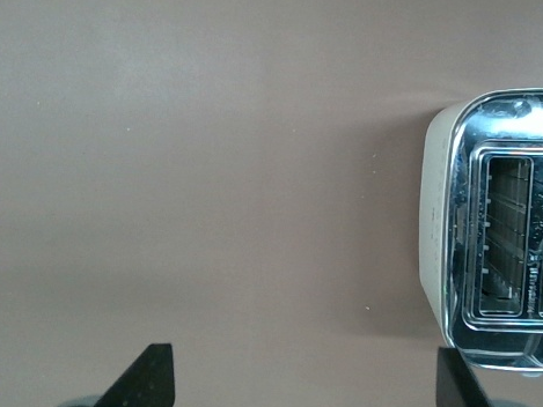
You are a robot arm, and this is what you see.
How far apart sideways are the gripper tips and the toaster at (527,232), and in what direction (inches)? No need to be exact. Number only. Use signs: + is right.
7
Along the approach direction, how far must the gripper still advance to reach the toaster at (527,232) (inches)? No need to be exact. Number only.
9
